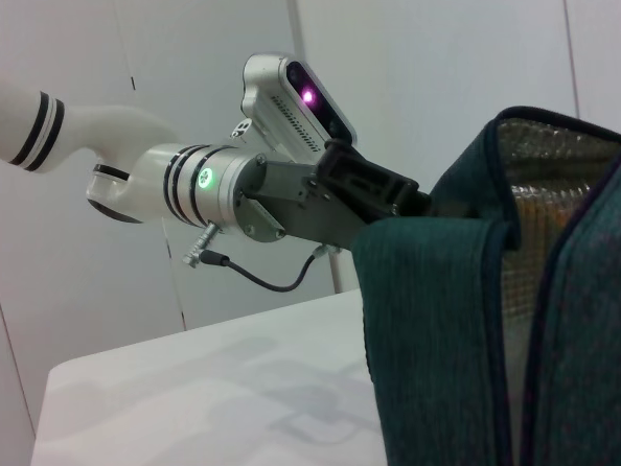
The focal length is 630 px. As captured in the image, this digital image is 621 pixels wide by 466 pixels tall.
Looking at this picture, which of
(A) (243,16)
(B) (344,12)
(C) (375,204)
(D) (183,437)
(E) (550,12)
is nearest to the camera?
(C) (375,204)

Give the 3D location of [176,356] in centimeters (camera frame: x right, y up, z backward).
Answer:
(-14.1, -13.0, -66.5)

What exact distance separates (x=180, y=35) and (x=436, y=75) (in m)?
0.714

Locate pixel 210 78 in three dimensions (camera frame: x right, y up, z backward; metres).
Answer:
(-0.219, 0.339, -1.391)

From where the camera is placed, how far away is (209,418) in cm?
51.4

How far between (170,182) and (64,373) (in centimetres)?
36.6

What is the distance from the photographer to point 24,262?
1.387m

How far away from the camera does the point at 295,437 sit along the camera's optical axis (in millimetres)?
466

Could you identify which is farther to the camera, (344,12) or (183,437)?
(344,12)

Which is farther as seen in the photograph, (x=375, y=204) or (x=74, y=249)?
(x=74, y=249)

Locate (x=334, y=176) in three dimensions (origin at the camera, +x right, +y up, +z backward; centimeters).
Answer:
(1.1, 2.6, -28.8)

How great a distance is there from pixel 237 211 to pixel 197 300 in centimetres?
117.1

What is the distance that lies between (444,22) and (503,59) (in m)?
0.126

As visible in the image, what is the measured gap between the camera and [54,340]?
1427 millimetres

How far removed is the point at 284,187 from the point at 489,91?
51.4cm

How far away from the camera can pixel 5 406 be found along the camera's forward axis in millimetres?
1425

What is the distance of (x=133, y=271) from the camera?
143.7 cm

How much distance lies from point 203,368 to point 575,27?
0.488 m

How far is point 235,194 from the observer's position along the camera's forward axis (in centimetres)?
33.8

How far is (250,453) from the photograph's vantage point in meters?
0.450

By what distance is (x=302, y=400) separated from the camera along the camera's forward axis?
0.525m

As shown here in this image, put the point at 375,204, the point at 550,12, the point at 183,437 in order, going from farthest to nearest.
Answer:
the point at 550,12 > the point at 183,437 > the point at 375,204

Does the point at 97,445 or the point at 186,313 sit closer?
the point at 97,445
